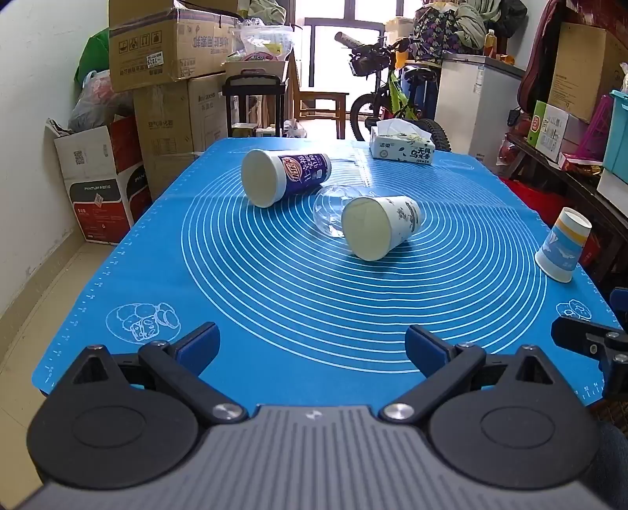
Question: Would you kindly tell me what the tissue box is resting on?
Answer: The tissue box is resting on the table mat, near its far edge.

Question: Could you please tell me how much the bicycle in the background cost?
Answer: Can't tell from the photo.

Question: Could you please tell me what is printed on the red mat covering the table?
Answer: The mat is actually blue, and it is printed with white concentric circles and small cartoon drawings.

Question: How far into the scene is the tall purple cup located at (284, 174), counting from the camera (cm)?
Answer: 36.8 cm

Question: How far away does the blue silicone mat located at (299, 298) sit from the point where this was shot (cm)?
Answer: 27.2 cm

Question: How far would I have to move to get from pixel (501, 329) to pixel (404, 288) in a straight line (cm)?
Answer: 11.1 cm

